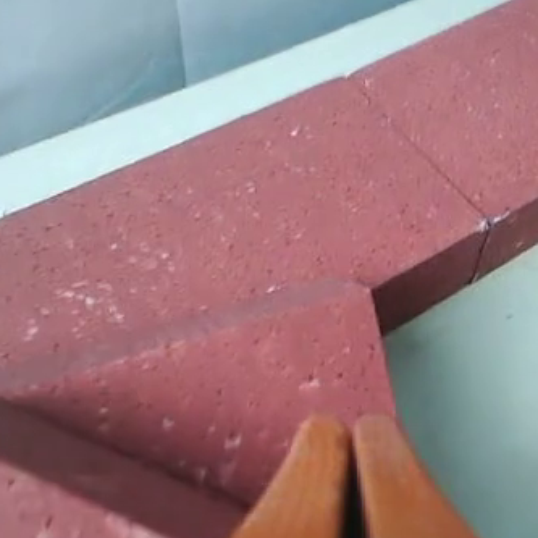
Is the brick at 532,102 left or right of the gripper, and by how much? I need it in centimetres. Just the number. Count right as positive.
9.7
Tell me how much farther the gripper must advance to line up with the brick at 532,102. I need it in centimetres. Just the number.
31.7
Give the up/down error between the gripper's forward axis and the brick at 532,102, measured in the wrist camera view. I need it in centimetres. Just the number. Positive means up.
0.7
